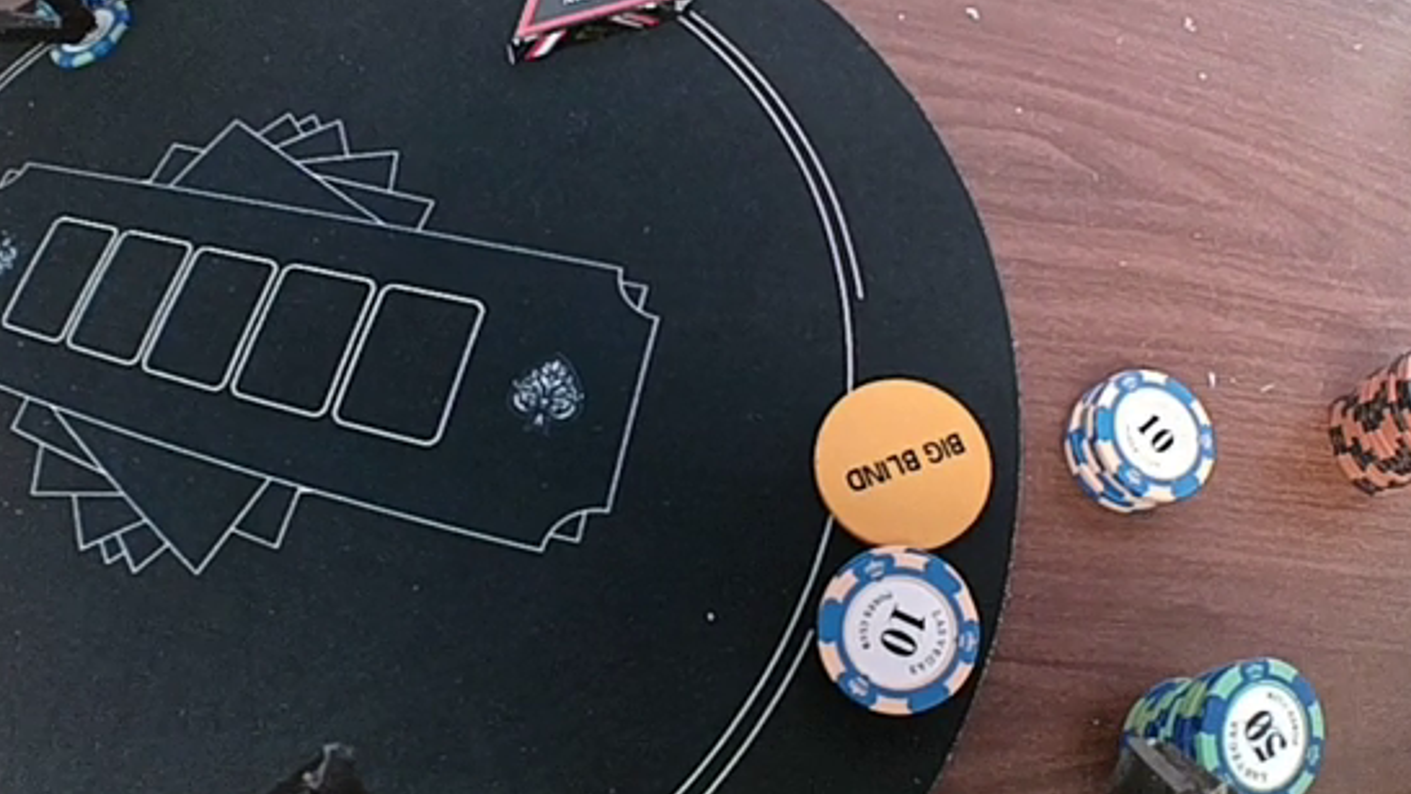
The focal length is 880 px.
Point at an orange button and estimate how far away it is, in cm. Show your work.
Pixel: (903, 459)
Opposite edges: (812, 464), (991, 464)
Span in pixels = 991 - 812 = 179 px
Actual span ≈ 4.9 cm
Distance from the camera = focal length * actual span / span in pixels = 880 * 4.9 / 179 = 24.1 cm
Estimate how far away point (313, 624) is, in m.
0.199
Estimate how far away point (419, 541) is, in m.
0.213
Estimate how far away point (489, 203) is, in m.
0.264
